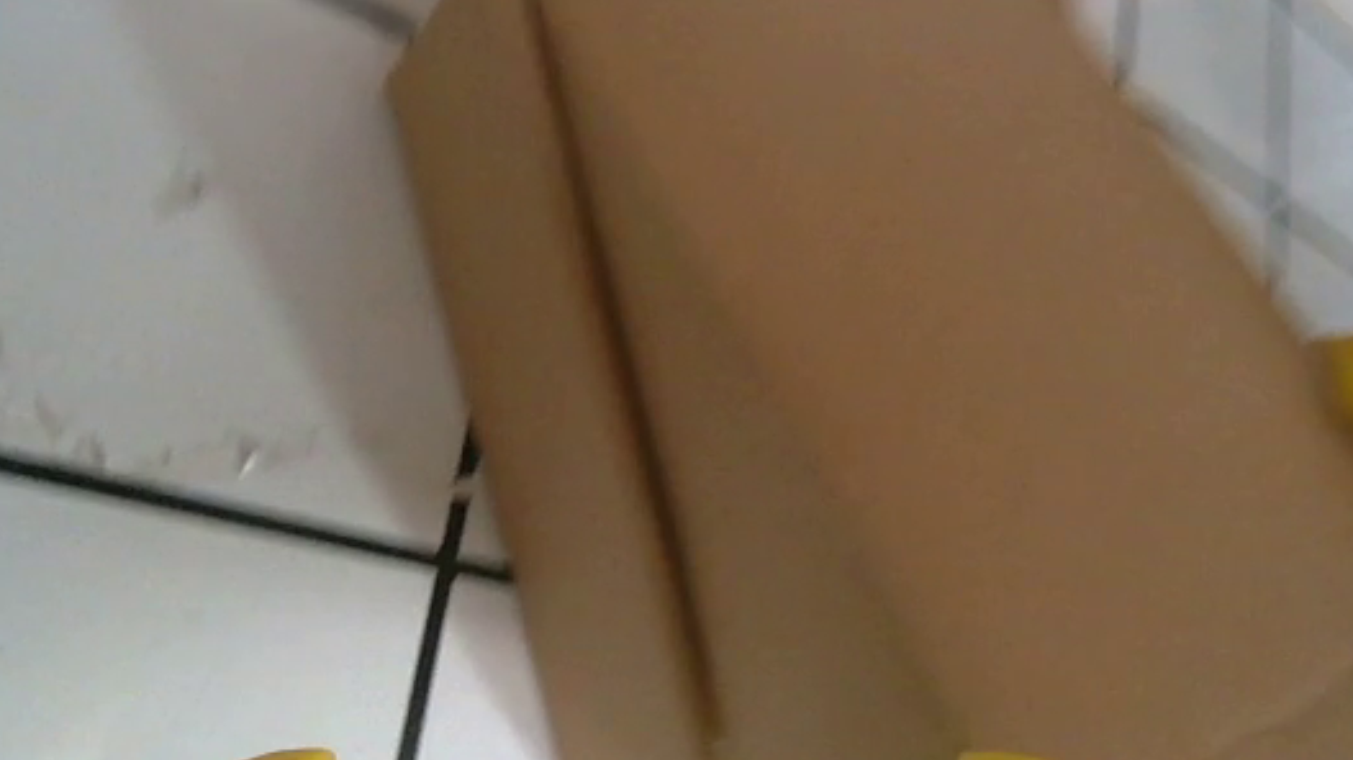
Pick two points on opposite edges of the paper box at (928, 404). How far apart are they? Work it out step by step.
Actual size ≈ 16.6 cm
Opposite edges: (470, 415), (1327, 396)
Size in the image = √((1327 - 470)² + (415 - 396)²) = 857 px
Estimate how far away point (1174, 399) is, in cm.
17.5
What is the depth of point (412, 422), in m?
0.191
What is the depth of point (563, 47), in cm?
15.1
